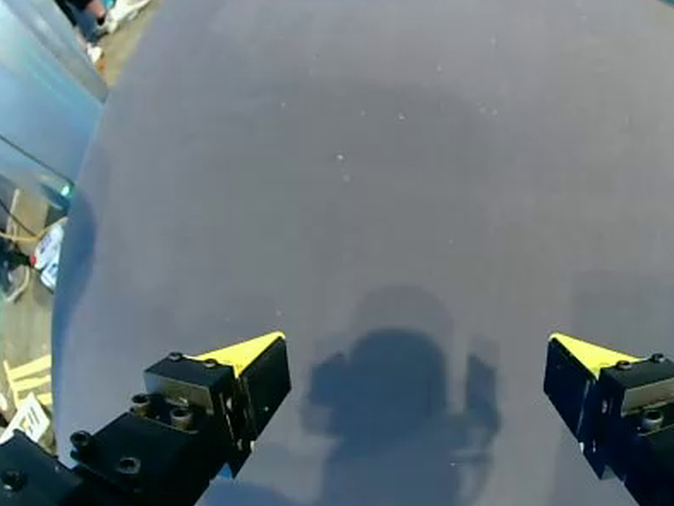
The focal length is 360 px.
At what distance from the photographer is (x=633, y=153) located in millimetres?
229

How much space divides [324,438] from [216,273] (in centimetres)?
14.8

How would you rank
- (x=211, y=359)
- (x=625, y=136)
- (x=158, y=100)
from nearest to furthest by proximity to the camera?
(x=211, y=359) < (x=625, y=136) < (x=158, y=100)

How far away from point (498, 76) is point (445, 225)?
149 mm

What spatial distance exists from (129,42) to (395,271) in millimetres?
453

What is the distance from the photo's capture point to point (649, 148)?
0.741ft

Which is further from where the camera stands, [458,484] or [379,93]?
[379,93]

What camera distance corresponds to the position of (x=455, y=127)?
0.27 m

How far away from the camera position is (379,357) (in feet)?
0.80

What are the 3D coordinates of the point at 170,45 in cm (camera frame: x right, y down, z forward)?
(-21.3, -23.1, 34.7)

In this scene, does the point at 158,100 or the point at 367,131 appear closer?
the point at 367,131

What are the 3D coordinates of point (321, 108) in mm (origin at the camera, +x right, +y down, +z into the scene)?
(-16, -120, 289)

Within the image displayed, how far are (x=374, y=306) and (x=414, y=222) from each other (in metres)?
0.07

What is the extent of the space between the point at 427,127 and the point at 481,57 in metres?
0.09

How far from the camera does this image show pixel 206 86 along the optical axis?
12.60 inches

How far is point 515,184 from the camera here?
24.7 centimetres

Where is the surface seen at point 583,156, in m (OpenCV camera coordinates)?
(0.201, -0.077, 0.239)

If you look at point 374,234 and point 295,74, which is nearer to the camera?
point 374,234

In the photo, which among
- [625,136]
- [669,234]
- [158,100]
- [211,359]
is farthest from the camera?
[158,100]

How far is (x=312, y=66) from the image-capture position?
301 mm

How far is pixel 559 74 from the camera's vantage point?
0.26 metres

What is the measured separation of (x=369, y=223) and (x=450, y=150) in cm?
8.6

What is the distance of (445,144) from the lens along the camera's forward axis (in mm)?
263
